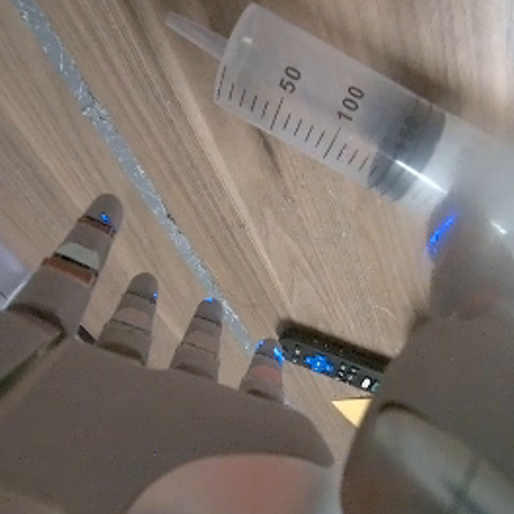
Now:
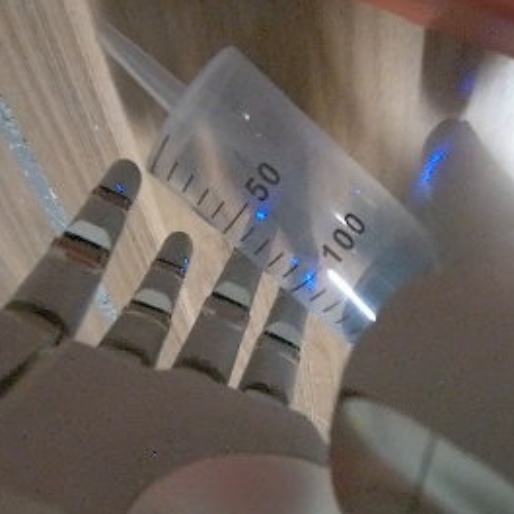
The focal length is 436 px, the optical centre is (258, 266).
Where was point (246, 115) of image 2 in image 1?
[273, 45]
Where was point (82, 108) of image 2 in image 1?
[156, 89]
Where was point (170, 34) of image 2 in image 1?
[211, 12]
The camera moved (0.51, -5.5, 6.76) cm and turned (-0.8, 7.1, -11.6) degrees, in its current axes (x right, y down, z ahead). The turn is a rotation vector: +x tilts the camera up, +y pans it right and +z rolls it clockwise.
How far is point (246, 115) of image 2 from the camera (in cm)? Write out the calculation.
Match in image 1: (273, 45)
Lens distortion: small, but non-square pixels can throw off triangulation
Depth ≈ 12.6 cm
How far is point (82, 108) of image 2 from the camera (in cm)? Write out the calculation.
Match in image 1: (156, 89)
Lens distortion: small, but non-square pixels can throw off triangulation
Depth ≈ 20.1 cm
